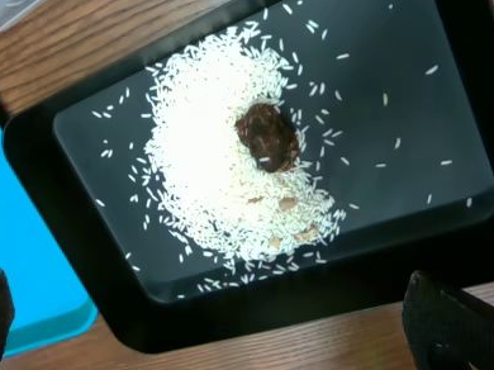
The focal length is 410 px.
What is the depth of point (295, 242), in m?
0.271
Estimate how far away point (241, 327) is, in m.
0.274
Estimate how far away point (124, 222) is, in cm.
29.9
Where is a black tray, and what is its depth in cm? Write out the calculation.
Location: (478, 243)
Endpoints: (226, 5), (321, 315)
Apparent span = sqrt((321 - 226)**2 + (315 - 5)**2) = 324 px
Physical span ~ 19.7 cm
Distance from the camera = focal length * physical span / apparent span = 410 * 19.7 / 324 = 24.9 cm
